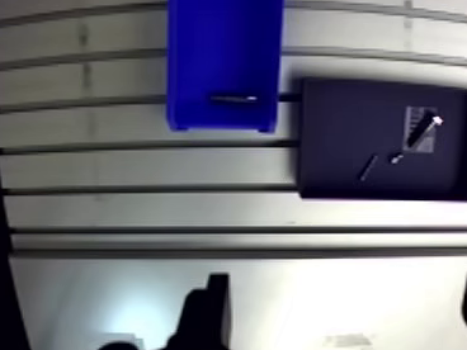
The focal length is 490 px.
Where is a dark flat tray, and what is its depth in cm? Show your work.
Pixel: (338, 122)
Edge pixels: (389, 200), (393, 82)
Apparent size = √((393 - 389)² + (200 - 82)²) = 118 px
Physical size ≈ 12.9 cm
Depth = focal length × physical size / apparent size = 490 × 12.9 / 118 = 53.6 cm
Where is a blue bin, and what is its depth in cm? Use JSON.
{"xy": [188, 61], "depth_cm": 47.6}
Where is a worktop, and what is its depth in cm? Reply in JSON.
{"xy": [109, 187], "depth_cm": 53.4}
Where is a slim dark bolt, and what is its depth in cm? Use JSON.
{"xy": [234, 99], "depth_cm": 49.0}
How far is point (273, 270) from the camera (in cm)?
56.0
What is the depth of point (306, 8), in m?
0.470
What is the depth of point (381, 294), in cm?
57.8
